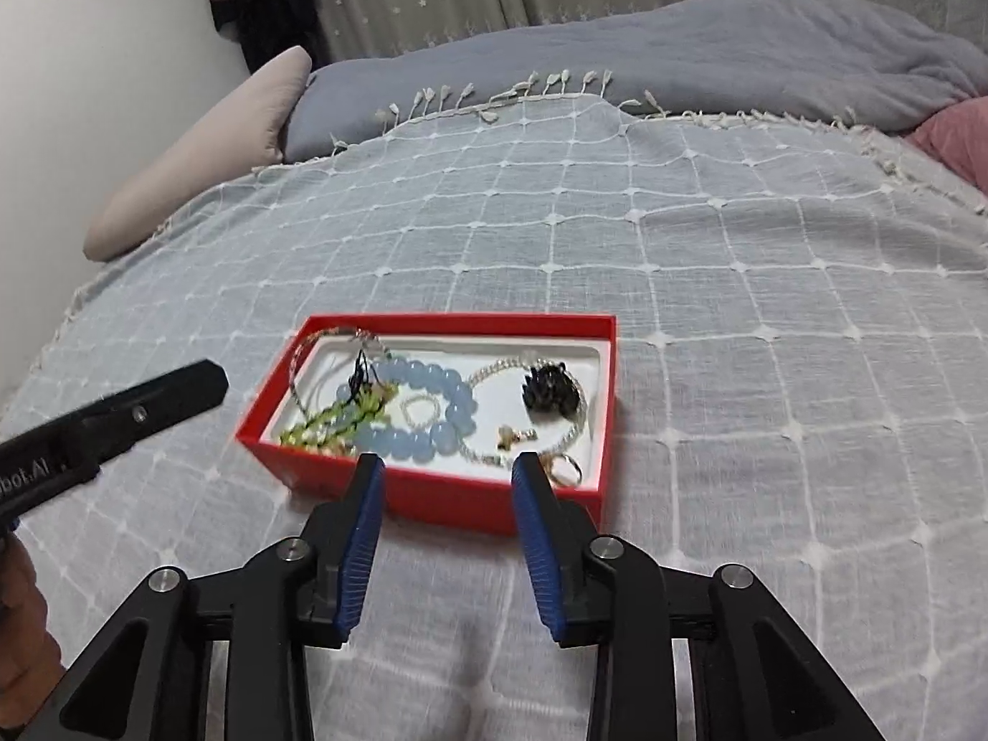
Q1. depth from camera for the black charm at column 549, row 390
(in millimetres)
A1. I'd estimate 187 mm.

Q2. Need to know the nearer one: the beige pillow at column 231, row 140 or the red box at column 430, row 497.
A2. Going with the red box.

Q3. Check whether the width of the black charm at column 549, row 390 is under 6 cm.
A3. yes

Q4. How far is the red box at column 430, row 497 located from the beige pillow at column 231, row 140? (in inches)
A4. It's about 32.9 in.

